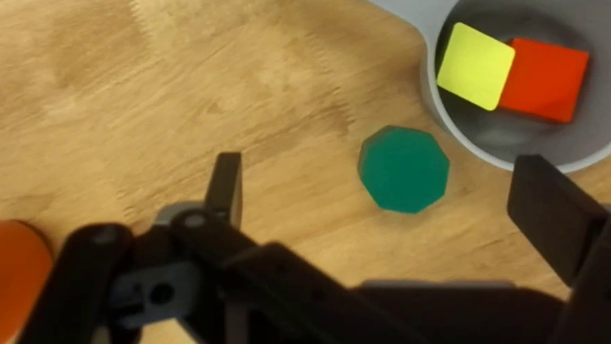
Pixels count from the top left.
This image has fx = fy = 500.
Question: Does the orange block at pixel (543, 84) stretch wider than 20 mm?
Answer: yes

